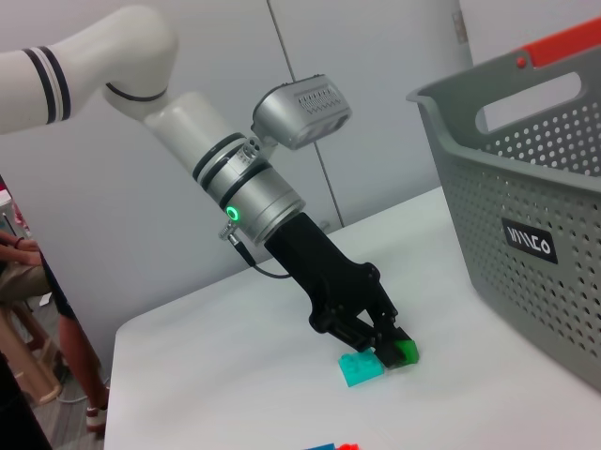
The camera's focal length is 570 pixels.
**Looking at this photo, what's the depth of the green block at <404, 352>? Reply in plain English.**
About 47.3 cm.

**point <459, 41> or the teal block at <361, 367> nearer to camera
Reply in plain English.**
It's the teal block at <361, 367>.

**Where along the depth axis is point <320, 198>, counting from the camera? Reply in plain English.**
I'd say 86.7 cm.

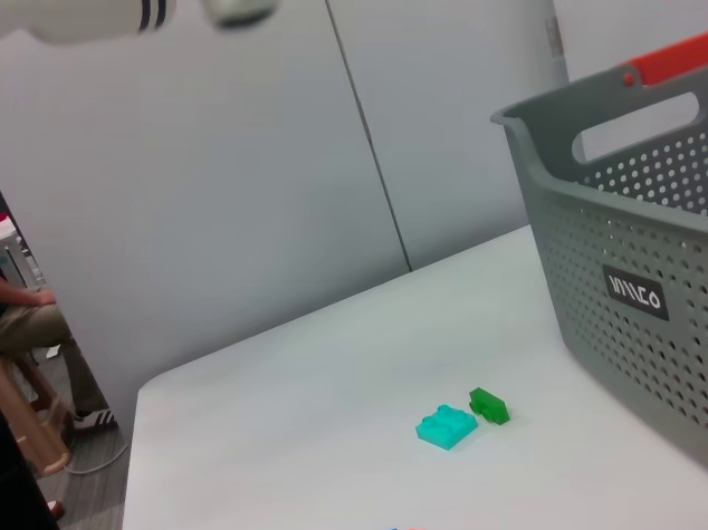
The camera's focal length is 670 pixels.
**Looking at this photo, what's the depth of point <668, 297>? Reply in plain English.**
About 34.0 cm.

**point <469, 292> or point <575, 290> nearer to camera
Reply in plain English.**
It's point <575, 290>.

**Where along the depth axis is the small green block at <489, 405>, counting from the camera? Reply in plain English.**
I'd say 48.5 cm.

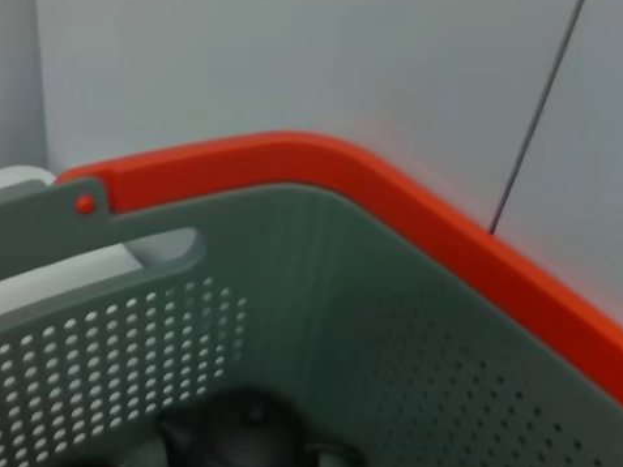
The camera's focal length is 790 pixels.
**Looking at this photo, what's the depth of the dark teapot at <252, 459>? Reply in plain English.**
About 42.3 cm.

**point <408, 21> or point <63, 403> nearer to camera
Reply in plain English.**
It's point <408, 21>.

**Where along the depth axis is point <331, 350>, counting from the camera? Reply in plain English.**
I'd say 45.0 cm.

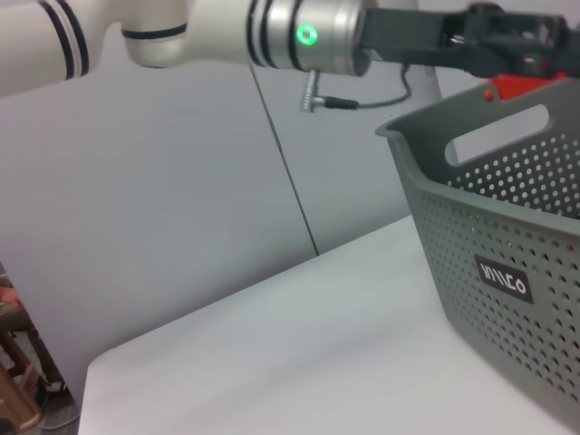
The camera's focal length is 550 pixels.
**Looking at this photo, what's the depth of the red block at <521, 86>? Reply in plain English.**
About 52.9 cm.

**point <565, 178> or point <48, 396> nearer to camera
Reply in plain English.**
It's point <565, 178>.

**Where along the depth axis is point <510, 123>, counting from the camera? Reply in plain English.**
I'd say 75.6 cm.

